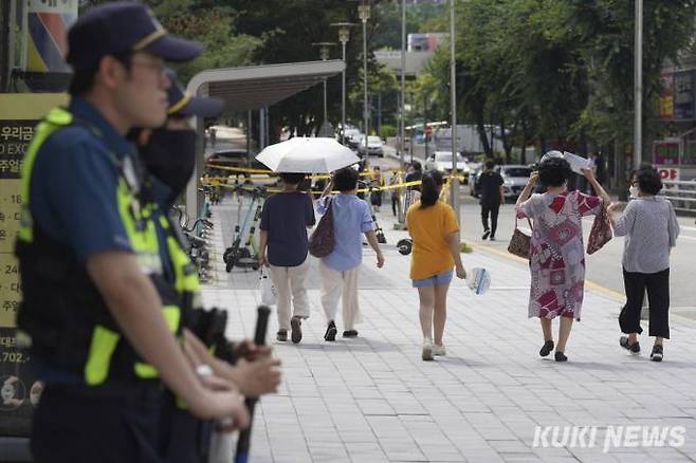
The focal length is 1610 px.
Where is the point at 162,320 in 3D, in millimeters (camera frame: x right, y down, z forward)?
(-373, 180, 3242)

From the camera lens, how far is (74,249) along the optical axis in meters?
3.27

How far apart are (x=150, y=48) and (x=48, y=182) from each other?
0.37m

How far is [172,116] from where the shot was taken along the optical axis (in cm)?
374

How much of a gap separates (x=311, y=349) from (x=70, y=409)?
9.43 metres

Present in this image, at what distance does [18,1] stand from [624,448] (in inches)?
149

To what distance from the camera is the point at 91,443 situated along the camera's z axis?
131 inches

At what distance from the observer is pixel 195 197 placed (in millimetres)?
16797

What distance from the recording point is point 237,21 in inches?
2409

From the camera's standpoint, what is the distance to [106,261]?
3213 mm

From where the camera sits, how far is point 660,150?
200ft

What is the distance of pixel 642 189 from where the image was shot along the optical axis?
12258mm

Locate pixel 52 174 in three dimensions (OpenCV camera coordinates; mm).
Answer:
(-596, -114, 3252)

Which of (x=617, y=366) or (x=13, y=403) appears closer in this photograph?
(x=13, y=403)

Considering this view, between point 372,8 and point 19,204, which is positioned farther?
point 372,8

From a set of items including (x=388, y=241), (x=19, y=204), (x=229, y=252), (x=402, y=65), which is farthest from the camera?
(x=402, y=65)

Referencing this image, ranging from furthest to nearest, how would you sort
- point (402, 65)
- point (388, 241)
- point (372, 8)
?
point (372, 8)
point (402, 65)
point (388, 241)

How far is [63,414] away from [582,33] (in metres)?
44.0

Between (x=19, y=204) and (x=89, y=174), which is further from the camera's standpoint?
(x=19, y=204)

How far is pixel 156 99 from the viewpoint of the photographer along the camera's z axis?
342 centimetres

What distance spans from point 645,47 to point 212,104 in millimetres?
42384

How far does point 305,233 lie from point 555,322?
2692 millimetres

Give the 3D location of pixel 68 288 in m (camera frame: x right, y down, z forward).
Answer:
(-0.57, 0.12, 3.31)
